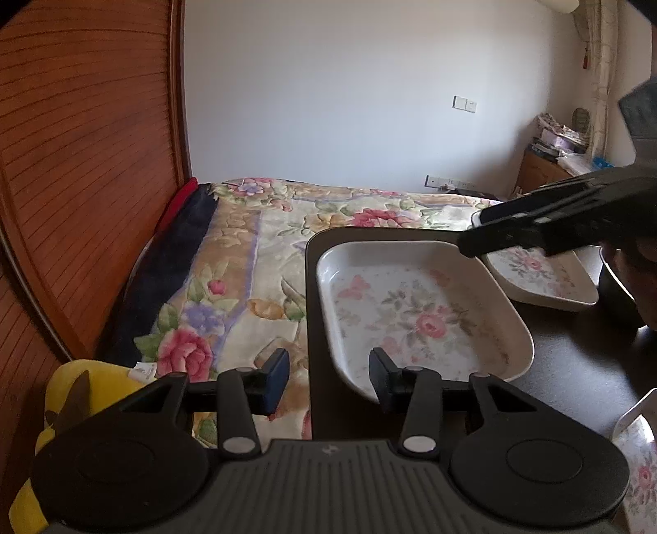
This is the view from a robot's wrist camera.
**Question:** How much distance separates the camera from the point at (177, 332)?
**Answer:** 0.499 m

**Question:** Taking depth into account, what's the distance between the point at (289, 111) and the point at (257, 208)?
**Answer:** 0.954 m

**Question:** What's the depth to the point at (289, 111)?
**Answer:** 1.550 m

